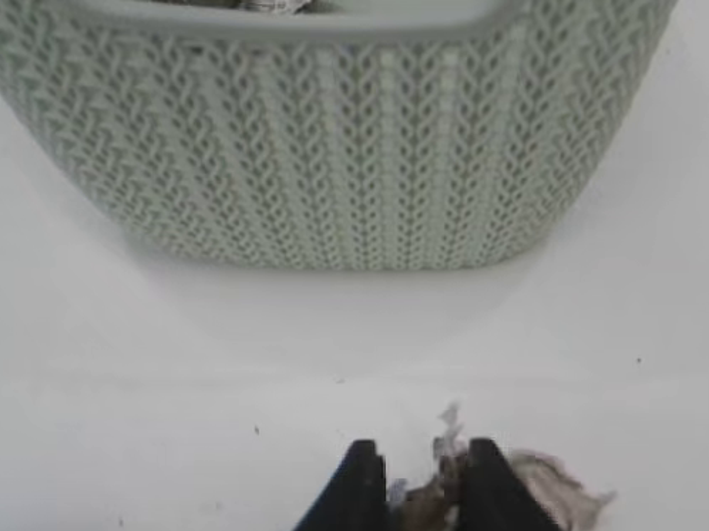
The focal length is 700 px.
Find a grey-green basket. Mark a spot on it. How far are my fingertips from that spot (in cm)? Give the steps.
Where the fingertips would meet: at (417, 461), depth ≈ 12.1 cm
Grey-green basket: at (323, 158), depth ≈ 13.9 cm
Ahead = object depth − fingertip depth = 13.9 − 12.1 = 1.8 cm
Right of the fingertips ≈ -1.9 cm
Down from the fingertips ≈ -5.6 cm
Total distance = √(ahead² + right² + down²) = √(1.8² + (-1.9)² + (-5.6)²) = 6.2 cm
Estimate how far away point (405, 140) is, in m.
0.13
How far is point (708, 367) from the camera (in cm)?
16.6
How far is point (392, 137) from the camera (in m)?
0.13
